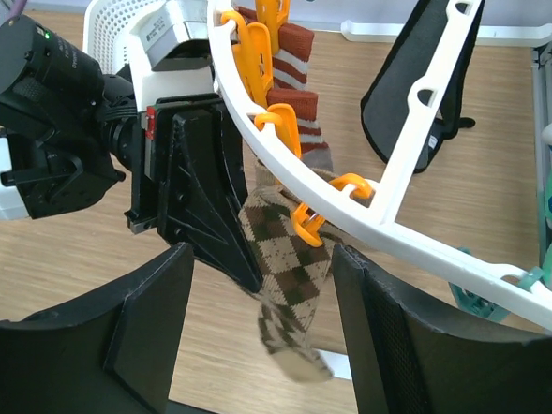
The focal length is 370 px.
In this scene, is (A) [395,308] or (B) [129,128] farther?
(B) [129,128]

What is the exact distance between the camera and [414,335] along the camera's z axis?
70 mm

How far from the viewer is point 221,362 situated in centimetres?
51.6

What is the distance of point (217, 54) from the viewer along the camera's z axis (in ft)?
0.585

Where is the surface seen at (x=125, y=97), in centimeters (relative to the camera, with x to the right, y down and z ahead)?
(-11.3, -8.1, 27.0)

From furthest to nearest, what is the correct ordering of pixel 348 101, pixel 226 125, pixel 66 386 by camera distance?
pixel 348 101 > pixel 226 125 > pixel 66 386

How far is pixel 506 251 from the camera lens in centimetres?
53.7

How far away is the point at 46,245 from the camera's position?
23.98 inches

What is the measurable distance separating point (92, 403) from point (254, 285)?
6.92 inches

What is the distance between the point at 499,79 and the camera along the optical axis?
2.125 ft

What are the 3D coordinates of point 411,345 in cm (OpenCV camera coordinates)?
(2.6, 2.7, 7.2)

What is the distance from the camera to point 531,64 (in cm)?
65.3

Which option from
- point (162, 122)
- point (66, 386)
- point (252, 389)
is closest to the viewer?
point (66, 386)

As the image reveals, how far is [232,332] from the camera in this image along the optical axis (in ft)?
1.739

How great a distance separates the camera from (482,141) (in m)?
0.606

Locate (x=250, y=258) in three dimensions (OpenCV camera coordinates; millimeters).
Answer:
(-17, 34, 240)

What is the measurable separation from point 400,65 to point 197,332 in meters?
0.451

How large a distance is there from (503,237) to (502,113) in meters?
0.222

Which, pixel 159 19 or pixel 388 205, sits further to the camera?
pixel 159 19

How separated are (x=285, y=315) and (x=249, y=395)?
31.5 centimetres

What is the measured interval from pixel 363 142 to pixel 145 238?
397 mm

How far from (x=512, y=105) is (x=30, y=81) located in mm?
693
